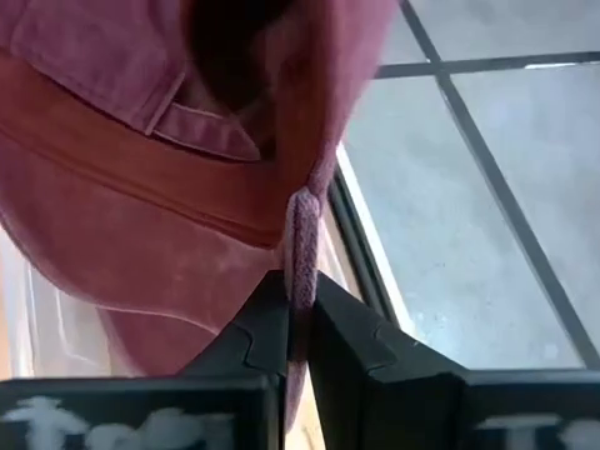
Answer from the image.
Looking at the spot at pixel <536, 128> and the spot at pixel <373, 291>, what sits nearer the lens is the spot at pixel <373, 291>.
Looking through the camera, the spot at pixel <433, 114> is about one hundred seventy-nine centimetres away.
The camera is separated from the spot at pixel <25, 86> by fourteen centimetres.
The spot at pixel <596, 264> has a depth from the camera of one hundred sixty-eight centimetres.
In camera coordinates, the spot at pixel <579, 171> has a depth of one hundred eighty-seven centimetres.
The spot at pixel <534, 110> is at a depth of one hundred ninety-six centimetres.
The spot at pixel <373, 291> and the spot at pixel <596, 264> are one hundred sixty-seven centimetres apart.
